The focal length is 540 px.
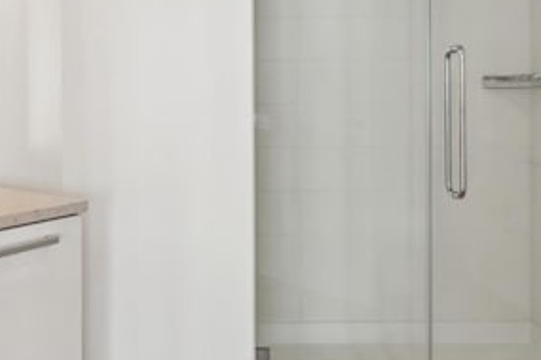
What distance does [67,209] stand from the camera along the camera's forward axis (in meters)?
1.42

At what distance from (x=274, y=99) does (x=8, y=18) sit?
3.42ft

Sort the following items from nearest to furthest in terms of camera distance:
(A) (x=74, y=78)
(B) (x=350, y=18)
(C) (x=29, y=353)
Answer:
(C) (x=29, y=353) < (A) (x=74, y=78) < (B) (x=350, y=18)

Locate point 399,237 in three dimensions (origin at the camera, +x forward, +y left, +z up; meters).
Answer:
(2.50, -0.52, -0.23)

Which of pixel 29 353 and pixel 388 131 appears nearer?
pixel 29 353

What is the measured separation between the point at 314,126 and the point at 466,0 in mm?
838

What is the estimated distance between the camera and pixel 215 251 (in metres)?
1.82

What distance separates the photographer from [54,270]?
4.56ft

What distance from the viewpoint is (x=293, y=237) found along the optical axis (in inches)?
92.6

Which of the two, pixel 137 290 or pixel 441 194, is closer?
pixel 137 290

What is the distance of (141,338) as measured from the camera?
181 cm

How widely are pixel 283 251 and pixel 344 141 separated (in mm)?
519

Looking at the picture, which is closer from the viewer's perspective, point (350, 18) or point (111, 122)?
point (111, 122)

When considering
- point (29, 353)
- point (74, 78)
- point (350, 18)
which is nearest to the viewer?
point (29, 353)

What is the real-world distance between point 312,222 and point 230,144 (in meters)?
0.73

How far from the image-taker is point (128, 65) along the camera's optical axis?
1685 millimetres

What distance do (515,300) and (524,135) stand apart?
713mm

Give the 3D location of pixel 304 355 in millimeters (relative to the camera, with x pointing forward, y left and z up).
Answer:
(2326, -110, -685)

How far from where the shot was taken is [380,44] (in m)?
2.29

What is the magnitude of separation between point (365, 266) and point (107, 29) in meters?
1.50

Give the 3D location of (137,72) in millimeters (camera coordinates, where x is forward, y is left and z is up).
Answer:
(1696, 439, 353)

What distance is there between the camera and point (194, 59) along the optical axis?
5.66ft

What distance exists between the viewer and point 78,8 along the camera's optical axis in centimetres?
163
